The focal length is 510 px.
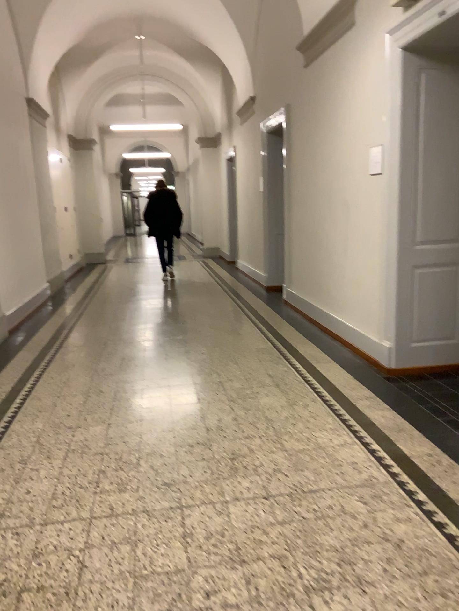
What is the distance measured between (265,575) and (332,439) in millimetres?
1155

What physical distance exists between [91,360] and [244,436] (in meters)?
1.99

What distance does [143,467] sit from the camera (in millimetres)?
2646

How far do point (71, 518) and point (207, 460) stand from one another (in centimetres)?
75

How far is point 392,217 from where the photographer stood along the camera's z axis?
12.2 ft

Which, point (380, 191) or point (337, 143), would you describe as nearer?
point (380, 191)

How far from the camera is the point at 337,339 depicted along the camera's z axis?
4.84 m

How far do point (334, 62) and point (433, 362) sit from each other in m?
2.78

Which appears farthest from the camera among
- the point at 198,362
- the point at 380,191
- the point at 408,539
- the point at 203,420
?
the point at 198,362

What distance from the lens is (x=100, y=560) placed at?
195 centimetres

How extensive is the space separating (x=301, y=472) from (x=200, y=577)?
85cm

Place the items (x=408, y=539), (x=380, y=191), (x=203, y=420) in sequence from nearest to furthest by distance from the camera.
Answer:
1. (x=408, y=539)
2. (x=203, y=420)
3. (x=380, y=191)

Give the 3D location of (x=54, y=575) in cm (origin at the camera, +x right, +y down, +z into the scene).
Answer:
(-64, 103, 189)

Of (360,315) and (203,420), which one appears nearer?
(203,420)

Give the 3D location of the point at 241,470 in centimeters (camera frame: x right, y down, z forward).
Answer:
(7, 87, 258)

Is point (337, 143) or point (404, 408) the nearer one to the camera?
point (404, 408)

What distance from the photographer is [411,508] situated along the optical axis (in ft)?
7.30

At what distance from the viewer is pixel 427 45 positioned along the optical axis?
342 cm

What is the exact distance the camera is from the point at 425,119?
3.62 metres

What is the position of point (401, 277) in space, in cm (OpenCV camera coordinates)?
(128, -16, 377)

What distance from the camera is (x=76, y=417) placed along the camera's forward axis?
330 cm

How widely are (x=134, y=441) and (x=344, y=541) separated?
138 cm

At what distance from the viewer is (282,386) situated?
3.73m
